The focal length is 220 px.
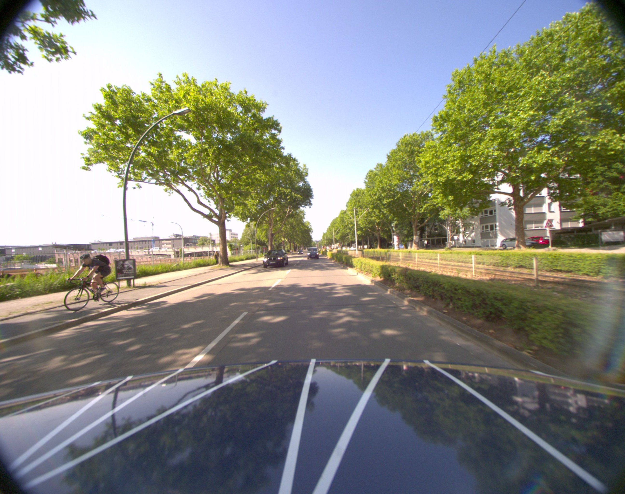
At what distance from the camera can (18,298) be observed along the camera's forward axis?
8.86 meters

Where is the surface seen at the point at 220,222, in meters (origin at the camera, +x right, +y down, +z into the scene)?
(-9.12, -2.61, 21.45)

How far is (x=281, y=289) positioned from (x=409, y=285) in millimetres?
5006

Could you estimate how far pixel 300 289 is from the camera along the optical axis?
29.6 ft

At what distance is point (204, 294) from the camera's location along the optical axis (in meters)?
9.48

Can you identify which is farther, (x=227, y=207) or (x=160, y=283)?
(x=227, y=207)

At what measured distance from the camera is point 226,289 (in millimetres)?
10251

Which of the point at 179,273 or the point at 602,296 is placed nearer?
the point at 602,296

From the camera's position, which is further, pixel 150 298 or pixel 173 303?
pixel 150 298

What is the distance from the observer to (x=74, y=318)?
6157 millimetres

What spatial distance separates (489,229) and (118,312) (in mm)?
51911

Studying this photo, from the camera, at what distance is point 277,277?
45.5ft

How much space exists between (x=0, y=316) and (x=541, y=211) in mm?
59660

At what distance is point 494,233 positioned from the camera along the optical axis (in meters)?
39.7

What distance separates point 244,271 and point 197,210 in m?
8.01

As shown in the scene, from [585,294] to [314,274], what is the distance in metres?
11.1

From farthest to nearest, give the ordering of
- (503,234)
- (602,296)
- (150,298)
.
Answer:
(503,234) > (150,298) > (602,296)

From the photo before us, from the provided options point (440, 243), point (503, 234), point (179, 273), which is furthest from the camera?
point (440, 243)

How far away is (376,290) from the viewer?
860 centimetres

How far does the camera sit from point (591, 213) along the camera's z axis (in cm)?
3440

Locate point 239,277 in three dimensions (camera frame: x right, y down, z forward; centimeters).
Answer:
(-505, 192, 1484)

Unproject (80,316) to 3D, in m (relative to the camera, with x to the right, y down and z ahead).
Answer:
(-6.71, 1.94, 6.33)

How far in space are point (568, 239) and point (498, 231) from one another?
1707 centimetres
